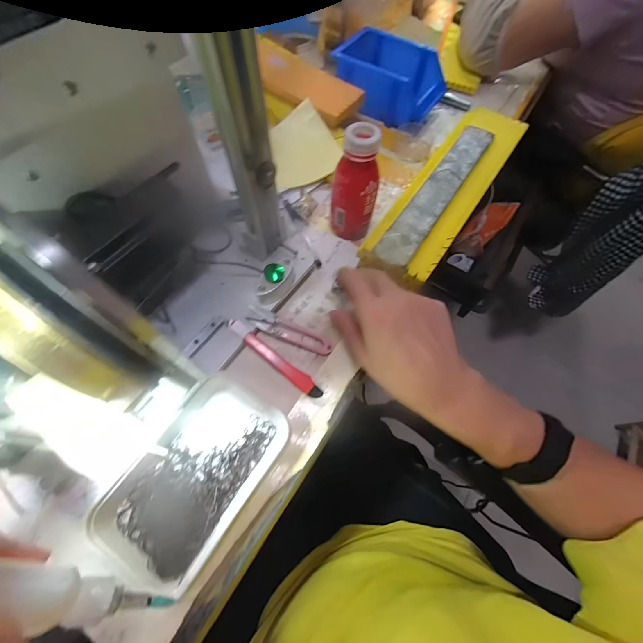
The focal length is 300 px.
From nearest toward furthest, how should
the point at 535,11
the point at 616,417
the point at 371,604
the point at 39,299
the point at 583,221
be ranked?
the point at 39,299
the point at 371,604
the point at 535,11
the point at 583,221
the point at 616,417

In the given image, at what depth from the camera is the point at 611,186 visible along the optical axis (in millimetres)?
659

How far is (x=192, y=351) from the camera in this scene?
0.319 meters

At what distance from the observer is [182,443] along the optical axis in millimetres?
300

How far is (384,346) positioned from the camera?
10.57 inches

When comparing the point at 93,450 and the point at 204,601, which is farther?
the point at 93,450

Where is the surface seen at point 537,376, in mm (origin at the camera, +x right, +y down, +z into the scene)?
(890, 225, 1231)

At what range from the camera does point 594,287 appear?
2.637 ft

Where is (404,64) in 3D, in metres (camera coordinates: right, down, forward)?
(0.152, -0.468, 0.547)

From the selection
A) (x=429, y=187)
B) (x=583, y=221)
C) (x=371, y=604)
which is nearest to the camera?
(x=371, y=604)

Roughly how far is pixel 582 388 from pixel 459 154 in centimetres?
119.1

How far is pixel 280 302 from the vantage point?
0.360 meters

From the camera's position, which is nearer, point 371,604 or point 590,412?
point 371,604

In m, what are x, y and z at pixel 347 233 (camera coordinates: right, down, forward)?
(0.035, -0.122, 0.415)

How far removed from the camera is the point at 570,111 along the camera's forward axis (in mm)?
673

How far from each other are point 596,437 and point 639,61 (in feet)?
3.838

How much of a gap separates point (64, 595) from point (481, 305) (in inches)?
55.76

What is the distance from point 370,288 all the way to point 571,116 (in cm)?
77.3

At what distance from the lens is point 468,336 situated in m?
1.340

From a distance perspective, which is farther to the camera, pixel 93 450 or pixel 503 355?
pixel 503 355

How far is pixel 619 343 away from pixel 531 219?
54.6cm

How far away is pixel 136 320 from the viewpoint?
185mm

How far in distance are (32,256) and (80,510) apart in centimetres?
24.5
